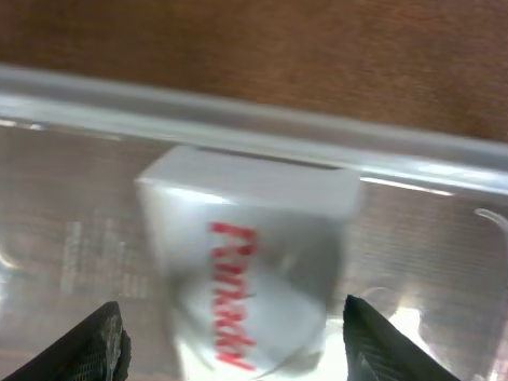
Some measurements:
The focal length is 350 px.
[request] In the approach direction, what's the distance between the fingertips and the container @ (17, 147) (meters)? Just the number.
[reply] 0.078
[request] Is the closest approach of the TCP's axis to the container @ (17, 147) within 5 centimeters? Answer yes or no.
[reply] no
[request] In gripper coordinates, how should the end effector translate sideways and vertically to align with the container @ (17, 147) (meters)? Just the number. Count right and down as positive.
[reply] (-0.091, -0.025)
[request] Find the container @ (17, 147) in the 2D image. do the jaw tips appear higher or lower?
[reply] lower
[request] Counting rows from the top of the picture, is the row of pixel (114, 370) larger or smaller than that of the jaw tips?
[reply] larger
